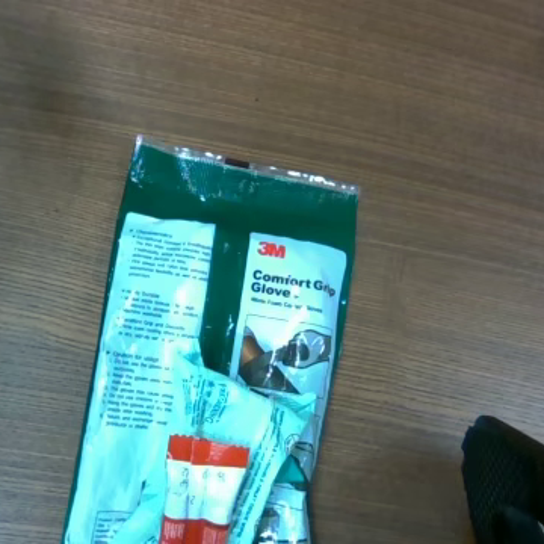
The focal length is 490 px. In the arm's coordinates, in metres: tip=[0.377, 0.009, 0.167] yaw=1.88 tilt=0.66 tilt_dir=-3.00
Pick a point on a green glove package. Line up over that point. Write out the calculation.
Green glove package: at (224, 315)
Where the gripper would land: (176, 401)
Error right in the picture ≈ 0.027 m
Error up in the picture ≈ 0.044 m
Picture right, in the arm's axes = (cos(yaw), sin(yaw)) = (cos(1.88), sin(1.88)) = (-0.304, 0.953)
Picture up, in the arm's axes = (-sin(yaw), cos(yaw)) = (-0.953, -0.304)
Move = error right · picture right + error up · picture up = 0.027 · (-0.304, 0.953) + 0.044 · (-0.953, -0.304) = (-0.050, 0.012) m
Target = tip + move = (0.377, 0.009) + (-0.050, 0.012) = (0.327, 0.021) m
Length of the move = √((-0.050)² + 0.012²) = 0.051 m
Lined up to begin with (within 0.02 m)? 0.051 ≥ 0.02, so no
